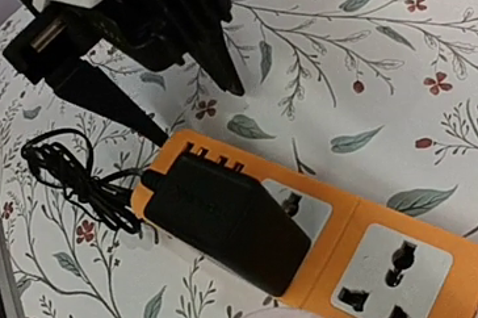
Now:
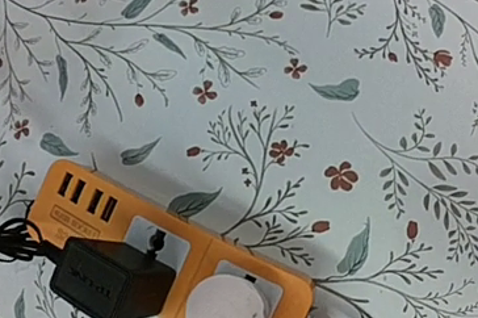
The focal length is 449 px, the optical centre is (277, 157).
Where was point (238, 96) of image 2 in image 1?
[476, 90]
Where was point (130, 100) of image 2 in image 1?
[347, 86]
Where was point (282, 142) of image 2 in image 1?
out of view
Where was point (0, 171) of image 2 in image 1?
hidden
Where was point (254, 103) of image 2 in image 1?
out of view
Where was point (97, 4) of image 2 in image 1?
out of view
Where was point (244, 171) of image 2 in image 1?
out of view
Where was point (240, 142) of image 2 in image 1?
out of view
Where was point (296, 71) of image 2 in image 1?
out of view
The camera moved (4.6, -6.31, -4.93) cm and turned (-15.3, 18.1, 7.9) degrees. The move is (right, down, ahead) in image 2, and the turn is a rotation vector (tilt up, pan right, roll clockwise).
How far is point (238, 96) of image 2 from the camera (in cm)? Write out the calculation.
Same point in image 1: (476, 90)
Lens distortion: too large to triangulate
Depth ≈ 25.7 cm
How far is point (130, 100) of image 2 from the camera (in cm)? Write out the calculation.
Same point in image 1: (347, 86)
Lens distortion: too large to triangulate
Depth ≈ 26.5 cm
